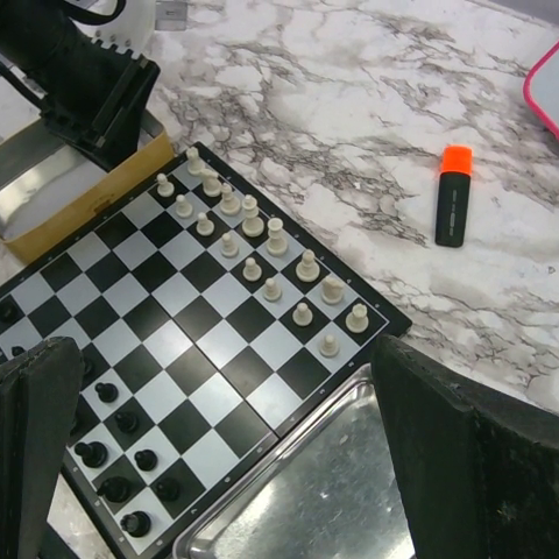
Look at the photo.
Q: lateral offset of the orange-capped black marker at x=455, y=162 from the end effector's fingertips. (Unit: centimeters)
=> 20.7cm right, approximately.
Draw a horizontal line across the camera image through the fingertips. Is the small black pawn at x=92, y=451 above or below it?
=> The small black pawn at x=92, y=451 appears below the fingertips in the camera image.
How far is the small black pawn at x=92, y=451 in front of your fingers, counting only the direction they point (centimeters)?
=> 6.6cm from the fingertips.
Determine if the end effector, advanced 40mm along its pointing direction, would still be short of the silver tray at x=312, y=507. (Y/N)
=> N
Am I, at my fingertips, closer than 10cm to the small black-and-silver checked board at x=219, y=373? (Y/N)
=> N
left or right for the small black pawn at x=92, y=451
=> It's left for the small black pawn at x=92, y=451.
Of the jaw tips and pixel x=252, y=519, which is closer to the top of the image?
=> The jaw tips are nearer the top of the image than pixel x=252, y=519.
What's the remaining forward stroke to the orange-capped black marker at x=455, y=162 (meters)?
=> About 0.308m.
